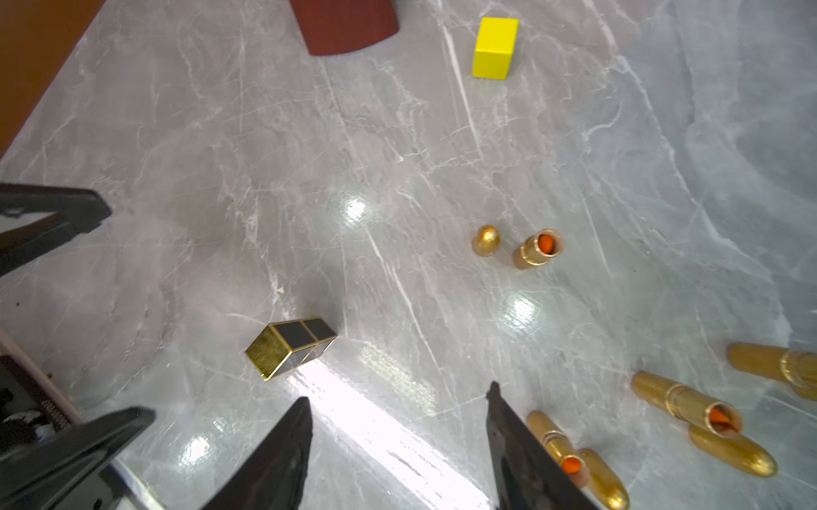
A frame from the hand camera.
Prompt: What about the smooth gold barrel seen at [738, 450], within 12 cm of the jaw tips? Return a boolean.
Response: False

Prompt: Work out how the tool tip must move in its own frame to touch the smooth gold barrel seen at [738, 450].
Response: 19.5 cm right, 8.3 cm down, 3.8 cm forward

